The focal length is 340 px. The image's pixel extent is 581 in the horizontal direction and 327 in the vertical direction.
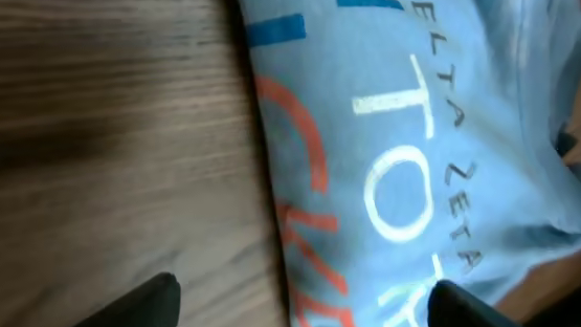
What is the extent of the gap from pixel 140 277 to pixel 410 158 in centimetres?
12.3

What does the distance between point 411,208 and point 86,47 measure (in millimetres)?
133

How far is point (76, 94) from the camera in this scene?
4.74 inches

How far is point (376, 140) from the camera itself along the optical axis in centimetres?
12.4

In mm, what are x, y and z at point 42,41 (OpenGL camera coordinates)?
(-79, 39, -113)

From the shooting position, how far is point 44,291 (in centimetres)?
13.3

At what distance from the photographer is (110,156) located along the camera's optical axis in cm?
13.0

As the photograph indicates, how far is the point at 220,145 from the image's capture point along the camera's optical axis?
5.77 inches

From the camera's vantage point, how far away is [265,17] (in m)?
0.118

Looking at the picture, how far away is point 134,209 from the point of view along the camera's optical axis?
0.455 feet

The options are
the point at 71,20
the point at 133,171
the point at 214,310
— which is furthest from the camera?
the point at 214,310

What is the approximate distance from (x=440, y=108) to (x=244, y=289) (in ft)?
0.413

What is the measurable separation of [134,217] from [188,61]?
0.216 ft

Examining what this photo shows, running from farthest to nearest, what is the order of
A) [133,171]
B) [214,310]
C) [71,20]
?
[214,310] > [133,171] > [71,20]

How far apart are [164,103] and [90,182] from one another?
4.0 cm

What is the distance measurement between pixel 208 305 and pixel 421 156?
0.121m

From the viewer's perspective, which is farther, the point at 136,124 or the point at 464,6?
the point at 464,6

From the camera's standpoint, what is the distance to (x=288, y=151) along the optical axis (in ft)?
0.431

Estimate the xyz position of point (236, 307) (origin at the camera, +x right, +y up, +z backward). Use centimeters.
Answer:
(-2.8, -7.4, -17.3)

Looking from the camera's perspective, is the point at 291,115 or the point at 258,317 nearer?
the point at 291,115

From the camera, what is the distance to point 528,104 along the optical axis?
0.176m

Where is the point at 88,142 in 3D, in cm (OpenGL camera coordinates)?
(-7.3, 0.8, -12.6)

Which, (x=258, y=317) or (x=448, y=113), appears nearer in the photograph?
(x=448, y=113)
